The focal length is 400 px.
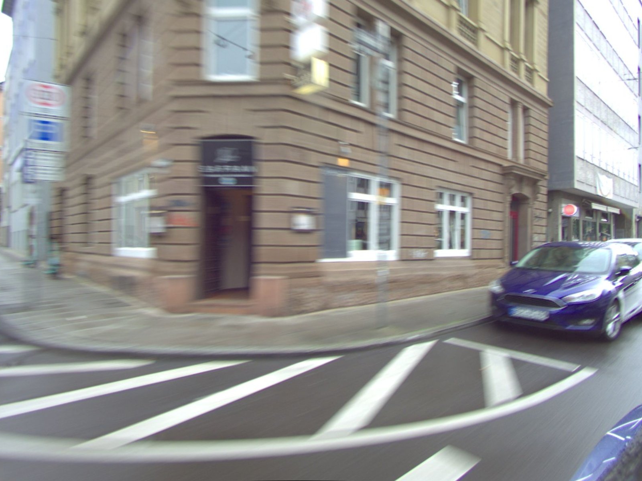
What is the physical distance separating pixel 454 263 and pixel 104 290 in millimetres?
8890

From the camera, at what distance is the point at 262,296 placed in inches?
264

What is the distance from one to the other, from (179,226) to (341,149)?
11.2ft

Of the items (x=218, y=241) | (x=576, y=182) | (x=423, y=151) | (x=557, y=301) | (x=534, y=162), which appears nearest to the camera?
(x=557, y=301)

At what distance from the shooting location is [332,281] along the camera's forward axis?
25.0 feet

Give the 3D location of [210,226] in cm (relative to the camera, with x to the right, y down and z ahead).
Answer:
(-210, -26, 742)

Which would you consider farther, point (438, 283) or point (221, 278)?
point (438, 283)

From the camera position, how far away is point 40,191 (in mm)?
17512

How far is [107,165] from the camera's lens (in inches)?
387

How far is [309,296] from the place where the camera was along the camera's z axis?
281 inches

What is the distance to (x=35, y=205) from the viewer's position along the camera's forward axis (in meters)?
17.9

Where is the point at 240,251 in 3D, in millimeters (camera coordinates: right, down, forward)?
(-1814, 226, 8831)

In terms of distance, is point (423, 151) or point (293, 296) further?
point (423, 151)

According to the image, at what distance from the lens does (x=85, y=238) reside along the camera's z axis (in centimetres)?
1174

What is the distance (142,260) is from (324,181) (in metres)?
4.02

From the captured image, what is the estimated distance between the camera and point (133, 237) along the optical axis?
8.90 metres

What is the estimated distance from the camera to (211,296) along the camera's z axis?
7531 millimetres

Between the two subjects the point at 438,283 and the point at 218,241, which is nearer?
the point at 218,241

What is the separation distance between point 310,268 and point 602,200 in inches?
824

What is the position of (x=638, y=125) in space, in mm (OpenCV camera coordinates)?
(19777, -6930, 25905)

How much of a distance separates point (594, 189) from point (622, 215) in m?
11.3

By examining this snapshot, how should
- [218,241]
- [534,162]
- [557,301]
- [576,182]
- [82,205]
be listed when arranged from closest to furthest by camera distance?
1. [557,301]
2. [218,241]
3. [82,205]
4. [534,162]
5. [576,182]

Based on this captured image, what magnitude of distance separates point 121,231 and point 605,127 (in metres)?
22.6
